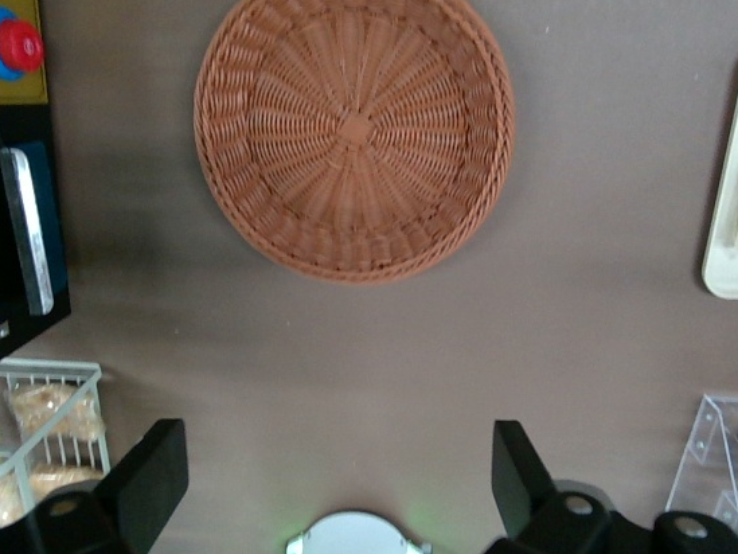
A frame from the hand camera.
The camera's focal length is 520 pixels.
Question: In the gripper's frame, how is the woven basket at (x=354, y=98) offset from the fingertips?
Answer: Left by 1.3 cm, up by 15.0 cm, forward by 36.9 cm.

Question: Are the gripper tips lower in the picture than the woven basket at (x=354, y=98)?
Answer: Yes.

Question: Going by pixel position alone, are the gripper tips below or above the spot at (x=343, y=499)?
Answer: Above.

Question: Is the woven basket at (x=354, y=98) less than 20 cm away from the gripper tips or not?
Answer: No.

